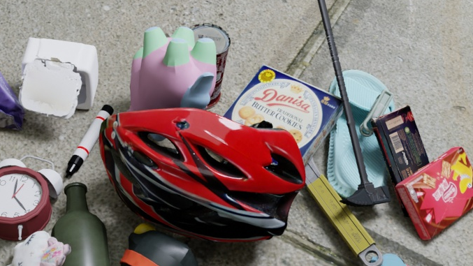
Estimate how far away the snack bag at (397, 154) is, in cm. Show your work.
Edges: (370, 122), (395, 193)
True size ≈ 11.2 cm
Apparent size = √((395 − 370)² + (193 − 122)²) = 75 px
Focal length ≈ 640 px
Distance from the camera = focal length × true size / apparent size = 640 × 11.2 / 75 = 95.6 cm
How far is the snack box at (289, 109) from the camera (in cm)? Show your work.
Edges: (246, 86), (327, 134)
True size ≈ 14.2 cm
Apparent size = √((327 − 246)² + (134 − 86)²) = 94 px
Distance from the camera = focal length × true size / apparent size = 640 × 14.2 / 94 = 96.7 cm
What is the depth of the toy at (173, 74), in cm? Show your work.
Edges: (131, 68), (216, 68)
True size ≈ 11.9 cm
Apparent size = 216 − 131 = 85 px
Distance from the camera = focal length × true size / apparent size = 640 × 11.9 / 85 = 89.6 cm
